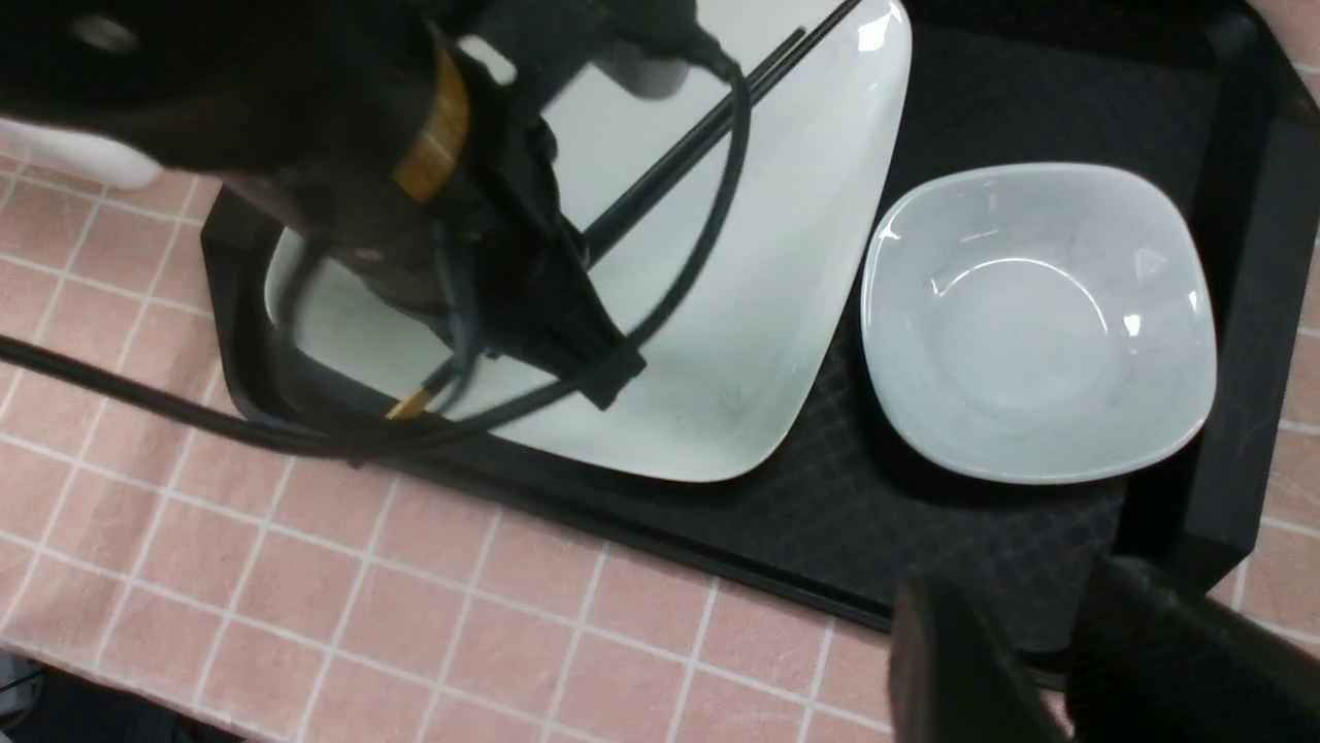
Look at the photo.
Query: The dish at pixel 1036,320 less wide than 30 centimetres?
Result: yes
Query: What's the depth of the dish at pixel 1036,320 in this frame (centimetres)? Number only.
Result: 39.2
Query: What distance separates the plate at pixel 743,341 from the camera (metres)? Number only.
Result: 0.399
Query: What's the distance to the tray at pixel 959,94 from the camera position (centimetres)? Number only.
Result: 42.3
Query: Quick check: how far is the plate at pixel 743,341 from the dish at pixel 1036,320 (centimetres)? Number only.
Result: 12.3
